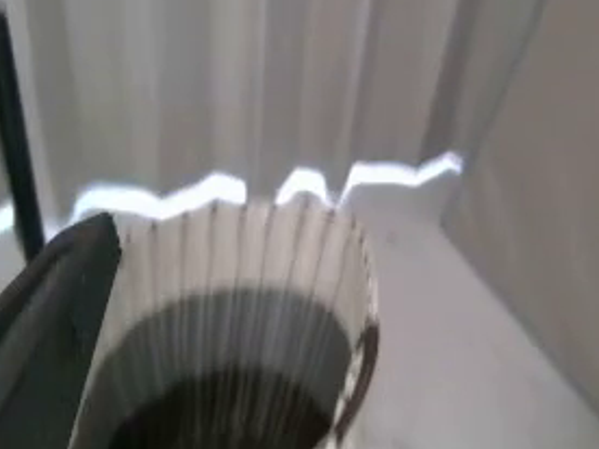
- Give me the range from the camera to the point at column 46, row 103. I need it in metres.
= 1.358
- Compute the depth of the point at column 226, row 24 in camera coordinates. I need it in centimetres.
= 137.1
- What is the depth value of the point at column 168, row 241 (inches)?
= 34.5
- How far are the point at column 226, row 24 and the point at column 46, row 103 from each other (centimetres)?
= 37.3
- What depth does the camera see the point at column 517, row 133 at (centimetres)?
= 152.3
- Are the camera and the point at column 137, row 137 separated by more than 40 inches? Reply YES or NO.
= YES
